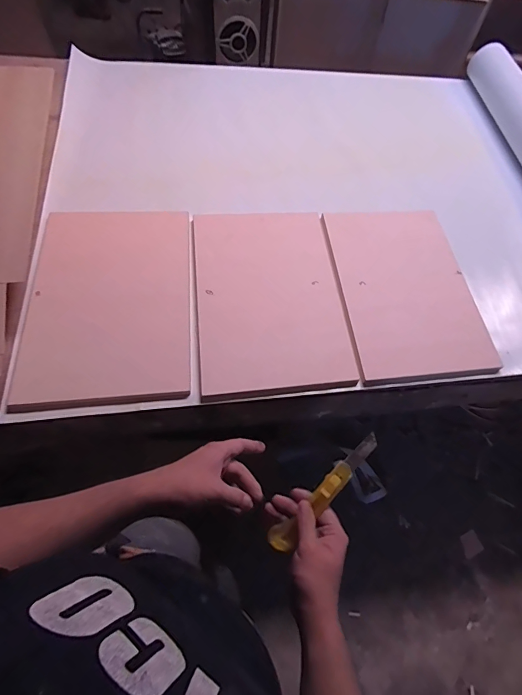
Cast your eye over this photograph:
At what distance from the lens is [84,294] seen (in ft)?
2.90

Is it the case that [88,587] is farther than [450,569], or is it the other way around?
[450,569]

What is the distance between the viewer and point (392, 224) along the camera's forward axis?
1.03 meters

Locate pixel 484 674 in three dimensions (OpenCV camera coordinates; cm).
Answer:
(71.4, 103.0, 126.0)

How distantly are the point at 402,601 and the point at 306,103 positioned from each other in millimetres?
1767

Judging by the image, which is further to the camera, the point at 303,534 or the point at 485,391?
the point at 485,391

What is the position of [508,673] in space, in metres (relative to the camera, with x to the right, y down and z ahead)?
(0.793, 1.033, 1.260)

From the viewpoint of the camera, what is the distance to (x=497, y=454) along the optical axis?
1554mm

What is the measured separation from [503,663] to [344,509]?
2.161 feet

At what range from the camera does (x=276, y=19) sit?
6.351ft

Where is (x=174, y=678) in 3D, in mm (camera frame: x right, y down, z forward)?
(-52, 203, 261)

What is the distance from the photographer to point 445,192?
1.33 m

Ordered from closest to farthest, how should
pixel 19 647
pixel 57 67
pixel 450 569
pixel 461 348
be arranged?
pixel 19 647 < pixel 461 348 < pixel 57 67 < pixel 450 569

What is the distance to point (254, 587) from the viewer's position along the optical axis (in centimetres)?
110.4

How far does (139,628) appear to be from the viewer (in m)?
0.28

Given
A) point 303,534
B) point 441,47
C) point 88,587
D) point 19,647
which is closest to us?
point 19,647

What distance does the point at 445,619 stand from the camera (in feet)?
4.36

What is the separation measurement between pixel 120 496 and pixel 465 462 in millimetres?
1498

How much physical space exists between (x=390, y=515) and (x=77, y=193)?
1.47 meters

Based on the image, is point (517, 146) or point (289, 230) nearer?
point (289, 230)

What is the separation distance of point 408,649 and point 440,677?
11.7cm

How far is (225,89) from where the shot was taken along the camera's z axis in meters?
1.31

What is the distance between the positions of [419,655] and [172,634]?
1.39m
